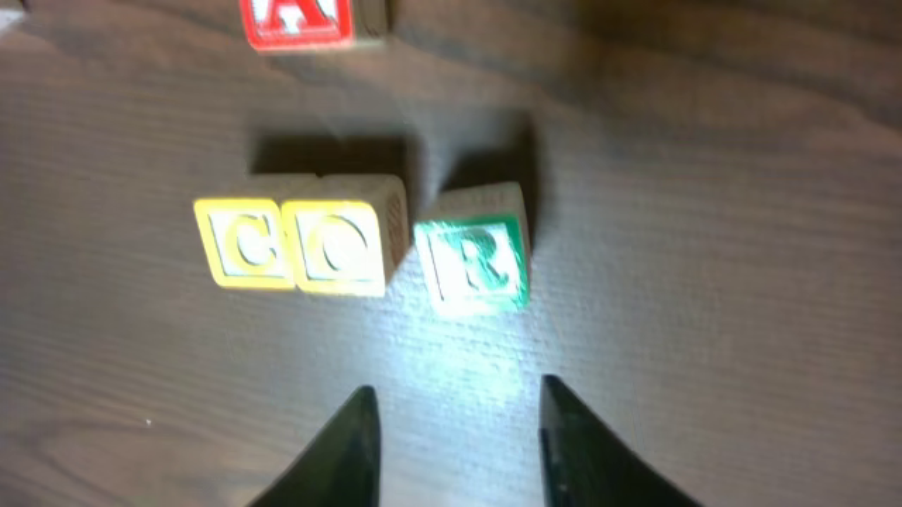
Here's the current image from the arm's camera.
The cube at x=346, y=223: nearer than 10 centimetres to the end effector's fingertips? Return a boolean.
true
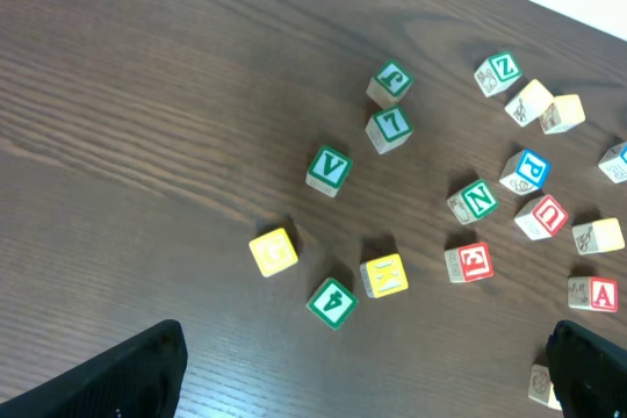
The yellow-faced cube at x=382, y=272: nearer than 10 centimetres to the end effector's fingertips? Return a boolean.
false
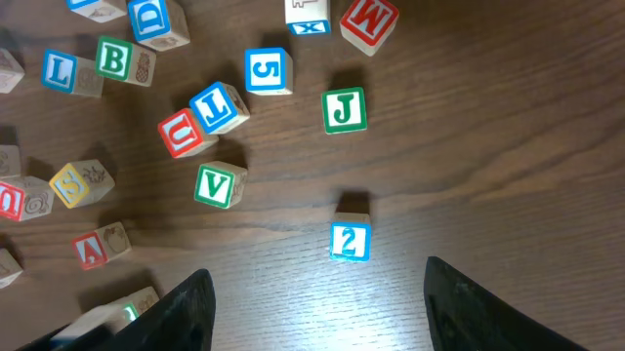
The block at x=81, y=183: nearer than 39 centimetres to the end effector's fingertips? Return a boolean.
true
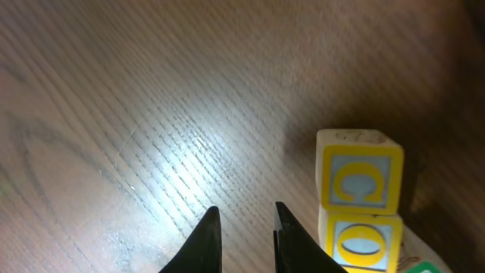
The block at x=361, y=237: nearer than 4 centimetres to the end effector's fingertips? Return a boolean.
false
